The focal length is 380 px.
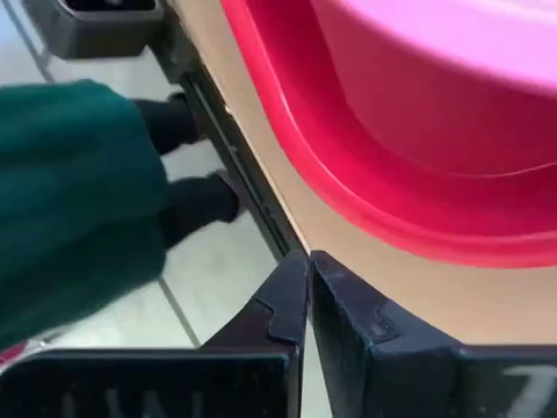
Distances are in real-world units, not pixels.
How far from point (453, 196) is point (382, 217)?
24 mm

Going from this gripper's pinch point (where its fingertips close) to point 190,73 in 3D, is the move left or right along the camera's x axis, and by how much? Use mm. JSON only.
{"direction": "left", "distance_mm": 54}

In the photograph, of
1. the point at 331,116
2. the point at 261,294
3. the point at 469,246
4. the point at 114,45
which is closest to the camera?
the point at 261,294

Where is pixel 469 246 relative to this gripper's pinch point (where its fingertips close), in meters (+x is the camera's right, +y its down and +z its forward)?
(0.050, -0.007, 0.010)

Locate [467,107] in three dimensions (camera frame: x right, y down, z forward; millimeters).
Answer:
(59, -32, 118)

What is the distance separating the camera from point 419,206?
0.131 meters

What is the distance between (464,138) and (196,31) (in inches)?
5.09

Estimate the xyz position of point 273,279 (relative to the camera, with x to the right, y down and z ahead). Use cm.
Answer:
(-0.1, 1.6, 8.5)

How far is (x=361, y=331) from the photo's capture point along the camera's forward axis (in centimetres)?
6.5

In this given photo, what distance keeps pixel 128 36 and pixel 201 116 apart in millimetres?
48

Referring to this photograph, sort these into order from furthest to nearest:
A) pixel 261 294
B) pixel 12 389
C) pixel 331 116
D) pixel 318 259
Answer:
pixel 331 116 → pixel 318 259 → pixel 261 294 → pixel 12 389

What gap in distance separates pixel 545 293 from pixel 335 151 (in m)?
0.088

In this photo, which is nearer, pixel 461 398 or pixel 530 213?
pixel 461 398

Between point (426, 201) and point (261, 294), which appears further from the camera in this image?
point (426, 201)

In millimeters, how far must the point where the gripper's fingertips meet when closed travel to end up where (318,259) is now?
13

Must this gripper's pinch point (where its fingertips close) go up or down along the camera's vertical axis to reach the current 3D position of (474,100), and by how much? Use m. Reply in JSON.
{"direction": "up", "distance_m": 0.052}

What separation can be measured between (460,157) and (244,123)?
0.321ft

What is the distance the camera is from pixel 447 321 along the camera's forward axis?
6.22 inches

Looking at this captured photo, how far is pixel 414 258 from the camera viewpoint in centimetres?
15.6

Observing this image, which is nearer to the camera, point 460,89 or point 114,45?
point 460,89

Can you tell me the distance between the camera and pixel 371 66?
13.0 centimetres

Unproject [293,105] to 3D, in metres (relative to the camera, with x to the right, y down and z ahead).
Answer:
(0.005, -0.039, 0.141)

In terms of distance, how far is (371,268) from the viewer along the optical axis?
0.171m

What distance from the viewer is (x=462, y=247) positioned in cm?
12.0

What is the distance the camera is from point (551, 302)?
0.129 metres

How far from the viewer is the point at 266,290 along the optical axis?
0.079 meters

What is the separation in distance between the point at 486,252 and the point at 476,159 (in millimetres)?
31
